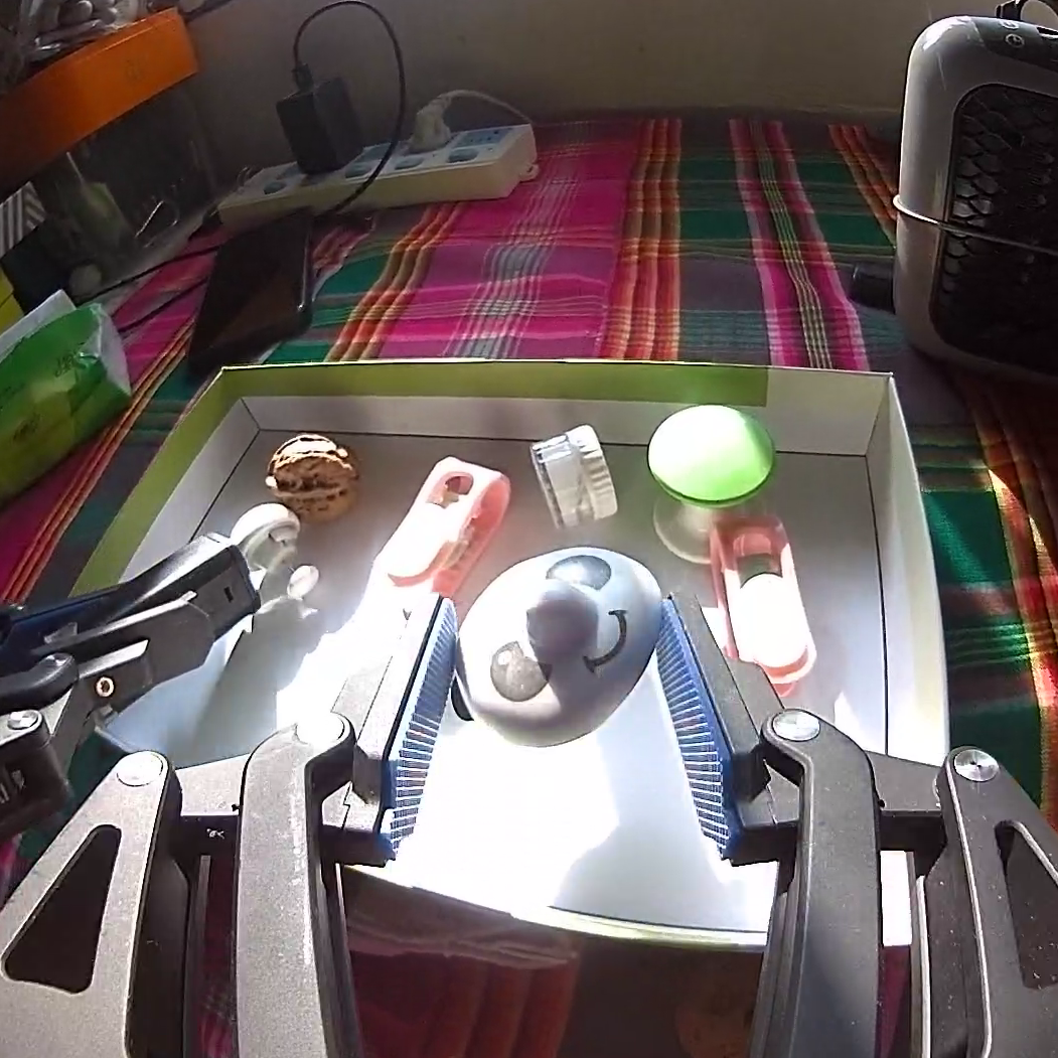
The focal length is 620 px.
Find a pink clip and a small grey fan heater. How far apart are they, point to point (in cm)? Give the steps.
Pink clip: at (461, 502), depth ≈ 17.5 cm
Small grey fan heater: at (998, 117), depth ≈ 13.0 cm
Gap across the image ≈ 19.8 cm
Depth gap = 17.5 - 13.0 = 4.5 cm
Distance = sqrt(gap across the image^2 + depth gap^2) = sqrt(19.8^2 + 4.5^2) = 20.3 cm
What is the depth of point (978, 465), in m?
0.17
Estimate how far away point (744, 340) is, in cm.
23.4
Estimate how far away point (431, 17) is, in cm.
41.7
